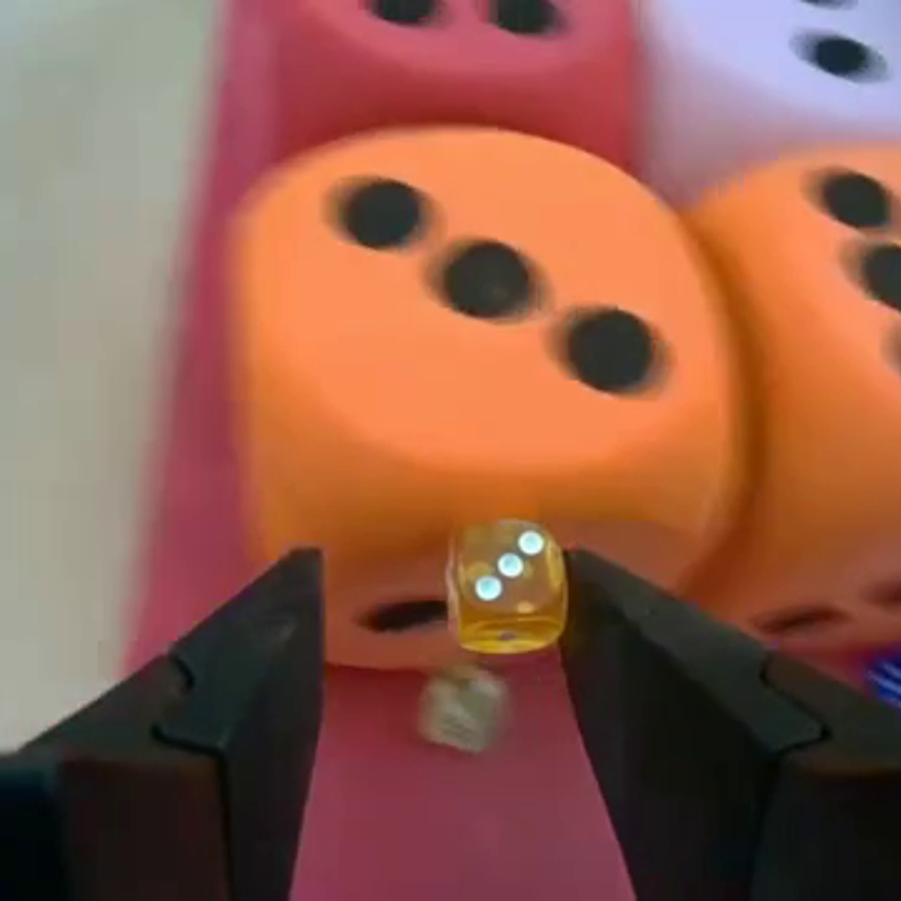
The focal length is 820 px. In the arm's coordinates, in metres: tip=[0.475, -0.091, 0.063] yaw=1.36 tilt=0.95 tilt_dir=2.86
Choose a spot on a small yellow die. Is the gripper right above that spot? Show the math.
Small yellow die: at (504, 589)
Going straight down, the gripper lands at: (451, 587)
Gap right in the image ≈ 0.006 m
Gap up in the image ≈ -0.003 m
Image right, in the arm's axes = (cos(yaw), sin(yaw)) = (cos(1.36), sin(1.36)) = (0.209, 0.978)
Image up, in the arm's axes = (-sin(yaw), cos(yaw)) = (-0.978, 0.209)
Move = gap right × image right + gap up × image up = 0.006 × (0.209, 0.978) + (-0.003) × (-0.978, 0.209) = (0.004, 0.005) m
Target = tip + move = (0.475, -0.091) + (0.004, 0.005) = (0.479, -0.086) m
Distance to move = √(0.004² + 0.005²) = 0.006 m
Lined up (within 0.02 m)? 0.006 < 0.02, so yes
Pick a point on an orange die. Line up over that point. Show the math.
Orange die: at (454, 376)
Going straight down, the gripper lands at: (451, 587)
Gap right in the image ≈ 0.001 m
Gap up in the image ≈ 0.029 m
Image right, in the arm's axes = (cos(yaw), sin(yaw)) = (cos(1.36), sin(1.36)) = (0.209, 0.978)
Image up, in the arm's axes = (-sin(yaw), cos(yaw)) = (-0.978, 0.209)
Move = gap right × image right + gap up × image up = 0.001 × (0.209, 0.978) + 0.029 × (-0.978, 0.209) = (-0.028, 0.007) m
Target = tip + move = (0.475, -0.091) + (-0.028, 0.007) = (0.447, -0.084) m
Distance to move = √((-0.028)² + 0.007²) = 0.029 m
Lined up to begin with (within 0.02 m)? 0.029 ≥ 0.02, so no
